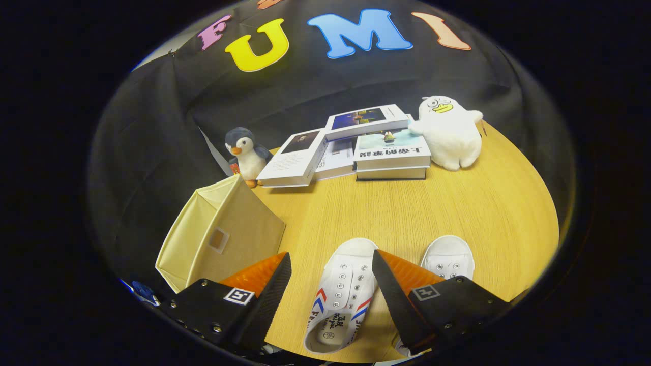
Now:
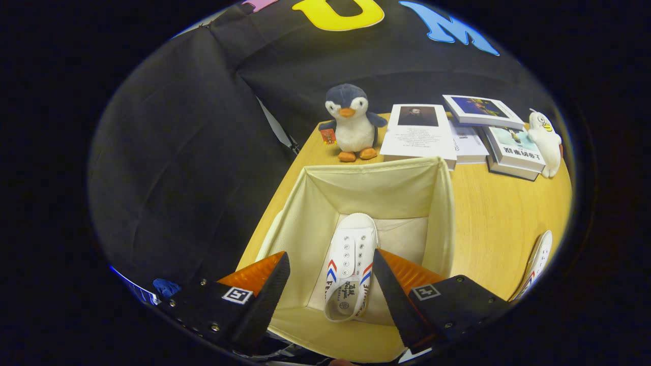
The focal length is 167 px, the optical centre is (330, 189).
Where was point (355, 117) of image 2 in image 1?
[243, 153]
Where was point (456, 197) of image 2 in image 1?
[310, 207]
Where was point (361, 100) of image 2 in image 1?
[244, 140]
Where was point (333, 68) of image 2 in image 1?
[253, 107]
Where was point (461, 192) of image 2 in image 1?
[317, 202]
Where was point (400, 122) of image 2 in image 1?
[284, 150]
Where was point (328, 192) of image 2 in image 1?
[211, 207]
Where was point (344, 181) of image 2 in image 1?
[211, 198]
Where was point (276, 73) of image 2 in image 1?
[215, 114]
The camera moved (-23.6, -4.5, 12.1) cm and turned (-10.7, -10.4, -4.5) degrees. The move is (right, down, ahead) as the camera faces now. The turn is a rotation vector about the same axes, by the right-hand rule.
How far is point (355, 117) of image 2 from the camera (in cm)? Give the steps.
In image 1: (243, 153)
Lens distortion: too large to triangulate
Estimated depth ≈ 36.3 cm
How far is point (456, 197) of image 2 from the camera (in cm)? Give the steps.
In image 1: (310, 207)
Lens distortion: too large to triangulate
Estimated depth ≈ 27.5 cm
